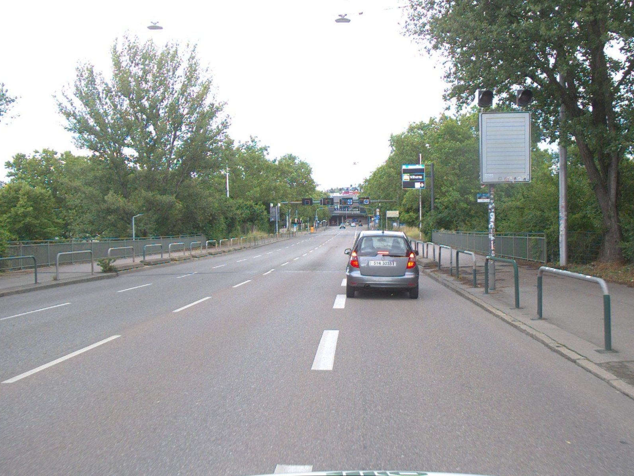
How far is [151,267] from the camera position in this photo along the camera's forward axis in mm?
31183

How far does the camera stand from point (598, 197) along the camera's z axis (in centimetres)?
2117

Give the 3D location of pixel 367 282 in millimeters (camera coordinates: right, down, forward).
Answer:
(1117, 950, 14260)

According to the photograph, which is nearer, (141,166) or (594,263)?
(594,263)

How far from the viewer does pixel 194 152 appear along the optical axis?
56.4m

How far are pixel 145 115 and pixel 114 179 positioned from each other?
20.8ft

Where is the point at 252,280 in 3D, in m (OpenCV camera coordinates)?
(-2.11, 1.31, 21.06)

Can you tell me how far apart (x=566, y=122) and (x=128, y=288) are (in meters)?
13.9

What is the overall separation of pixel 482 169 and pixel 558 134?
430 centimetres

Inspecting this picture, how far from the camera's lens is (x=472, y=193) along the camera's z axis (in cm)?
5804

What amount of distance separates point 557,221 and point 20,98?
2417cm

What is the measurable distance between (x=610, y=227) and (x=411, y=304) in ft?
32.9

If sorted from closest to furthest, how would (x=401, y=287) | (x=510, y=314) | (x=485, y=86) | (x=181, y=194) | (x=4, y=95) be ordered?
(x=510, y=314) < (x=401, y=287) < (x=485, y=86) < (x=4, y=95) < (x=181, y=194)

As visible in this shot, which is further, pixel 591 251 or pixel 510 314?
pixel 591 251

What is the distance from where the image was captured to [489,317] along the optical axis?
11679 millimetres

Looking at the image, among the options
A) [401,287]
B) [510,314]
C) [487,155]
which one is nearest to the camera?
[510,314]

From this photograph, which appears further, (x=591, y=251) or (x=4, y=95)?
(x=4, y=95)

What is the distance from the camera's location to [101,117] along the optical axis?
169ft

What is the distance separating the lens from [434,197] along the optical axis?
7004cm

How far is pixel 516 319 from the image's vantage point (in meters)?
10.9

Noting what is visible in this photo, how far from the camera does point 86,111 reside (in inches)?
2405

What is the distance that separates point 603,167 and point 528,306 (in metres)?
10.8

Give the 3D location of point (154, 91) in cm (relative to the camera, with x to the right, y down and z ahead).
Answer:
(-1418, -1222, 5641)
